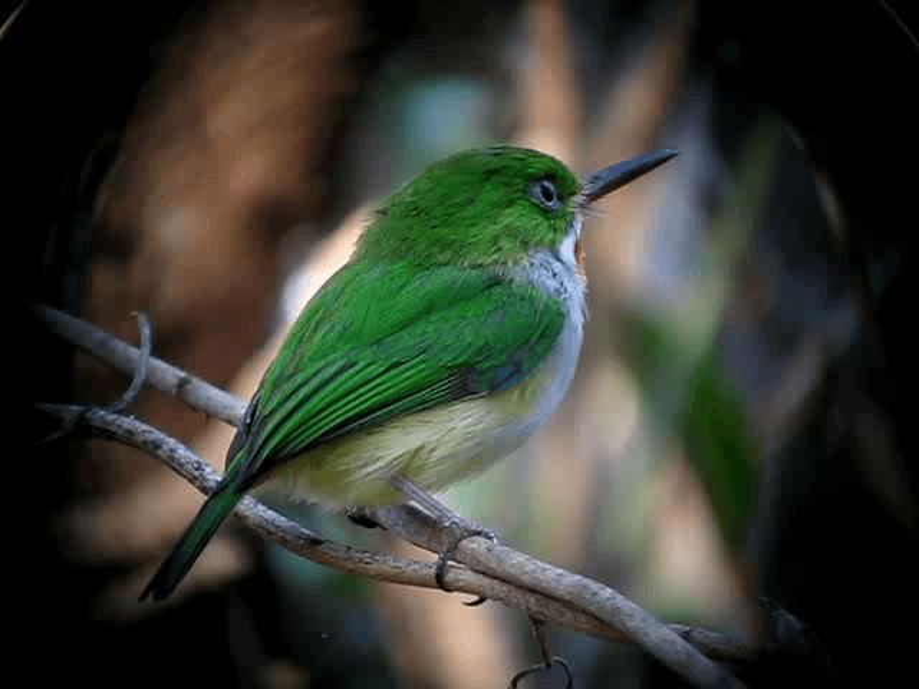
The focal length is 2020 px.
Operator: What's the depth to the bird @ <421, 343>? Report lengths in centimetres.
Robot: 29.2
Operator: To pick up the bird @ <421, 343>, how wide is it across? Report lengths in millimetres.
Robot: 36
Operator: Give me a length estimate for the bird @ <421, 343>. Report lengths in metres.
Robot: 0.097
